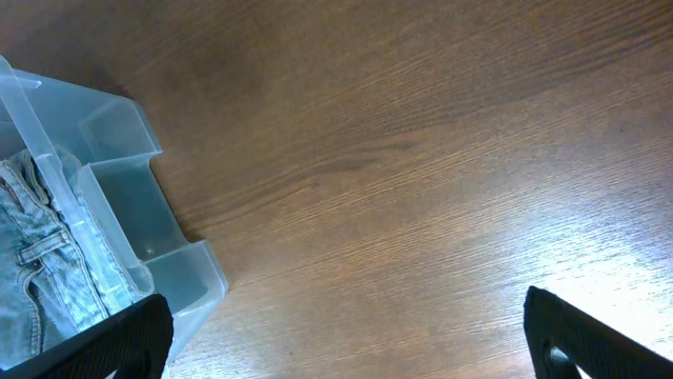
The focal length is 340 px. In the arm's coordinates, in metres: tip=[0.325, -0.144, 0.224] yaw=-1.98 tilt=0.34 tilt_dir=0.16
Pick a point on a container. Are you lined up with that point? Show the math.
Container: at (57, 114)
Going straight down, the gripper lands at: (381, 190)
Offset right in the picture ≈ -0.283 m
Offset up in the picture ≈ 0.070 m
Picture right, in the arm's axes = (cos(yaw), sin(yaw)) = (cos(-1.98), sin(-1.98)) = (-0.398, -0.917)
Picture up, in the arm's axes = (-sin(yaw), cos(yaw)) = (0.917, -0.398)
Move = offset right · picture right + offset up · picture up = -0.283 · (-0.398, -0.917) + 0.070 · (0.917, -0.398) = (0.177, 0.232) m
Target = tip + move = (0.325, -0.144) + (0.177, 0.232) = (0.502, 0.088) m
Distance to move = √(0.177² + 0.232²) = 0.292 m
Lined up (within 0.02 m)? 0.292 ≥ 0.02, so no
